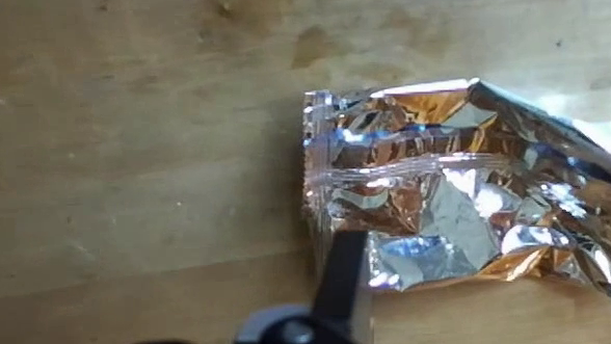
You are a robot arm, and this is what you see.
Input: How far into the scene is the surface at (x=593, y=16), counting from the camera?
[A] 0.15 m
[B] 0.45 m
[C] 0.26 m
Output: C
Input: How far into the scene is the surface at (x=263, y=104), counting from the camera?
[A] 0.15 m
[B] 0.29 m
Output: B
Input: How far into the scene is the surface at (x=387, y=1), counting from the camera?
[A] 0.26 m
[B] 0.15 m
[C] 0.46 m
[D] 0.80 m
Output: A
Input: How far into the scene is the surface at (x=56, y=4), counting from the camera?
[A] 0.08 m
[B] 0.27 m
[C] 0.12 m
[D] 0.18 m
Output: B
Input: How far into the scene is the surface at (x=188, y=6), counting from the camera?
[A] 0.07 m
[B] 0.03 m
[C] 0.27 m
[D] 0.13 m
Output: C
Input: How far into the scene is the surface at (x=343, y=140), counting from the camera?
[A] 0.20 m
[B] 0.29 m
Output: B
